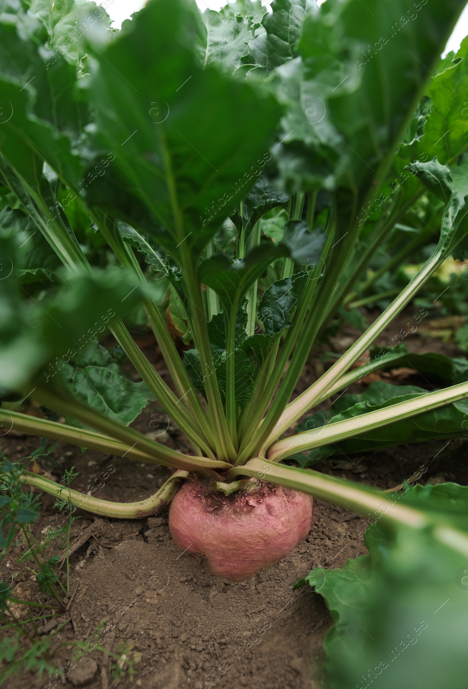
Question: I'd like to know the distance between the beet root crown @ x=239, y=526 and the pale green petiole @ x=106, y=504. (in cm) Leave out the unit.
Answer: 11.5

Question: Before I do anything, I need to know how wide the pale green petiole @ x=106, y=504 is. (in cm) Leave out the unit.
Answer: 1.3

